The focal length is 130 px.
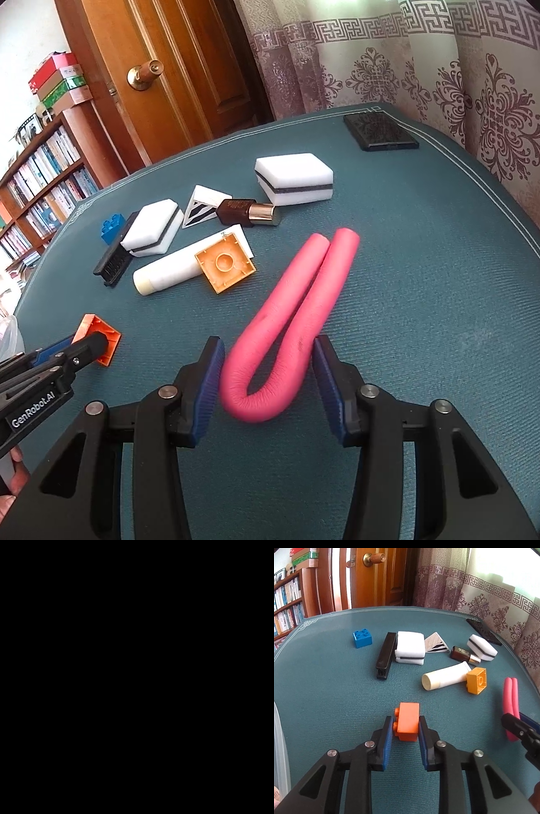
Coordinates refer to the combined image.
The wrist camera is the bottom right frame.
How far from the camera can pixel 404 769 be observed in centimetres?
10.4

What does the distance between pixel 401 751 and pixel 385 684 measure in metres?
0.092

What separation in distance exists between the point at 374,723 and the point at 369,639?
15.4 centimetres

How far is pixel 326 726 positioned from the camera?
120mm

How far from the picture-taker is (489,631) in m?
0.390

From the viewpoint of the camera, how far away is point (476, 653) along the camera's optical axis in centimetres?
21.5

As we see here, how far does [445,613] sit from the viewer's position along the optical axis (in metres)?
0.426

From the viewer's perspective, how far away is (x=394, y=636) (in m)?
0.203

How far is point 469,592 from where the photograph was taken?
381 mm

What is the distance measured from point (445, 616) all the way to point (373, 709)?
0.414 m

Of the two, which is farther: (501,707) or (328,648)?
(328,648)

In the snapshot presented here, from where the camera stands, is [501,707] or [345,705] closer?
[345,705]

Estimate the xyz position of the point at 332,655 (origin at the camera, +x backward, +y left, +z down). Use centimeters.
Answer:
(-20.4, 13.9, -5.0)

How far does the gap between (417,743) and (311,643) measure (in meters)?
0.310

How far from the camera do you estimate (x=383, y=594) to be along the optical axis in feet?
1.758

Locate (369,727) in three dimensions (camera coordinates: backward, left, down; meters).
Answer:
(-0.129, 0.043, 0.052)

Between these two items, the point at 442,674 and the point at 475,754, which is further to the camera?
the point at 442,674
